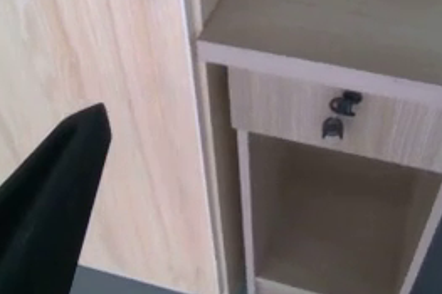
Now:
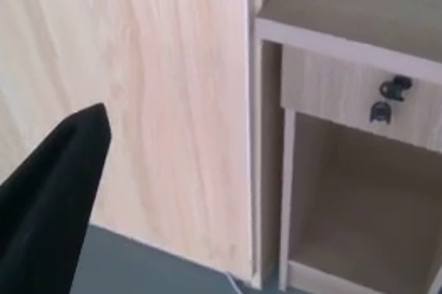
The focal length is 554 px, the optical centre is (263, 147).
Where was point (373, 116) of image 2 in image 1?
[326, 132]
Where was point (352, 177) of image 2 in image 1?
[313, 186]
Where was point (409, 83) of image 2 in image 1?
[359, 97]
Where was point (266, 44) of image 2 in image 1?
[210, 67]
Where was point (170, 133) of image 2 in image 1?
[121, 162]
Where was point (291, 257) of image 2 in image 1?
[258, 275]
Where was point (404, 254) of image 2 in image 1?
[371, 261]
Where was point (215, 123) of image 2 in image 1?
[167, 149]
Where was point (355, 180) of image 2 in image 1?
[317, 189]
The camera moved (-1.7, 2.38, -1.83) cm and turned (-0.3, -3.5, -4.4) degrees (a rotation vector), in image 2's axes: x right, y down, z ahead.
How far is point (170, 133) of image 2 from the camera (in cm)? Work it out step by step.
Same point in image 1: (121, 162)
Lens distortion: small
Corrected for the turn = (121, 162) rotated by (0.3, 3.5, 4.4) degrees = (156, 149)
Disparity in y = 149 - 133 = 16 px
Pixels from centre = 149 - 147 = 2 px
Depth = (focal length · move down - pixels from centre · move ahead) / disparity = (554 · 2.38 - 2 · (-1.83)) / 16 = (1318.52 - (-3.66)) / 16 = 1322.18 / 16 = 82.6 cm
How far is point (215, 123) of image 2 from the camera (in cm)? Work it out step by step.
Same point in image 1: (167, 149)
Lens distortion: small
Corrected for the turn = (167, 149) rotated by (0.3, 3.5, 4.4) degrees = (202, 140)
Disparity in y = 140 - 123 = 17 px
Pixels from centre = 140 - 147 = -7 px
Depth = (focal length · move down - pixels from centre · move ahead) / disparity = (554 · 2.38 - (-7) · (-1.83)) / 17 = (1318.52 - 12.81) / 17 = 1305.71 / 17 = 76.8 cm
